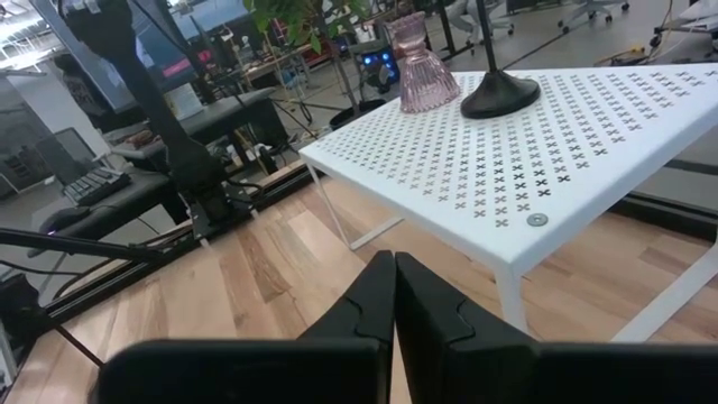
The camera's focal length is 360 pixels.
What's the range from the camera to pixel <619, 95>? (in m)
0.263 m
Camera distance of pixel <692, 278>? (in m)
0.293 m
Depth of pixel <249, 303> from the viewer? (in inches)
19.1 in
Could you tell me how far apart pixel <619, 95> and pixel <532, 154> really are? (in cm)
9.2 cm
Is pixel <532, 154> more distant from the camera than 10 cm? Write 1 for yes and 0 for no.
1
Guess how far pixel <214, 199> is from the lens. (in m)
0.702 m
